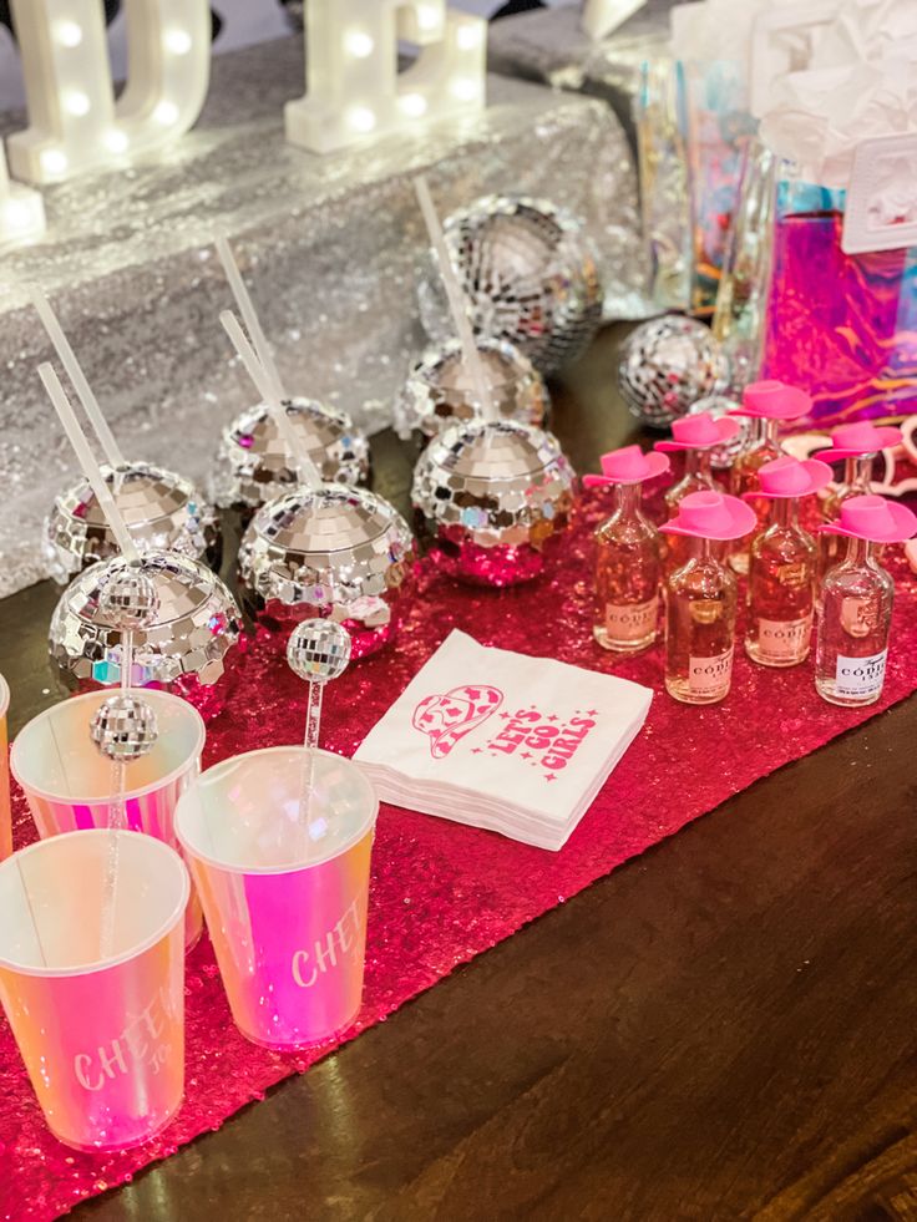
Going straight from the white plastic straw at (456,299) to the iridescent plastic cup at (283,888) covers 0.5 m.
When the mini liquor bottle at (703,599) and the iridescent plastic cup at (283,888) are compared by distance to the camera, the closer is the iridescent plastic cup.
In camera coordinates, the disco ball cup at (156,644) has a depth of 1.3 m.
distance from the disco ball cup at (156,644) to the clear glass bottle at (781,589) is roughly 0.3 m
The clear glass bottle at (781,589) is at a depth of 1.4 m.
